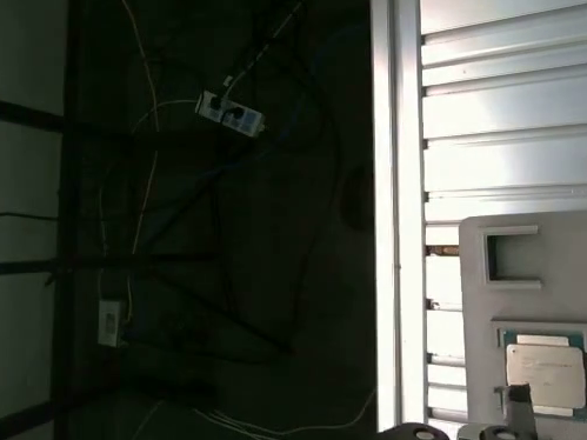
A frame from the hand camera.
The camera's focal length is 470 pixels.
The range from the camera to the white power strip at (229, 113) is 4.2 feet.
Taking point (322, 251) as the reference, point (72, 221) is farther away by 0.9 feet.
From the look of it, point (113, 397) is 4.5 feet from the camera.
The estimated depth of point (387, 425) from the camera is 1.1 feet.
Between point (226, 110) and point (420, 366), the one closer to the camera is point (420, 366).
The estimated depth of point (185, 350) from the camera is 4.3 feet.
